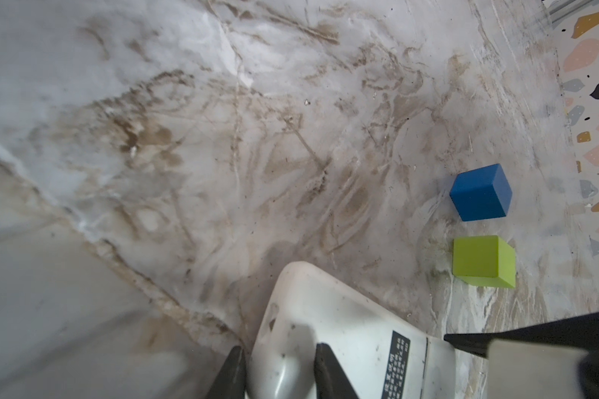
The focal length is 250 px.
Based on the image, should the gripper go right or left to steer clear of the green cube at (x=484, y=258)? left
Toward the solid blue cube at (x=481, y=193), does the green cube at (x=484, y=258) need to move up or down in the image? up
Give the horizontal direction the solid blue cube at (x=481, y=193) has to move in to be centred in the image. left
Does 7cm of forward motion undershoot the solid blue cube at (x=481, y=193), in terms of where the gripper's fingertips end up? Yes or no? yes
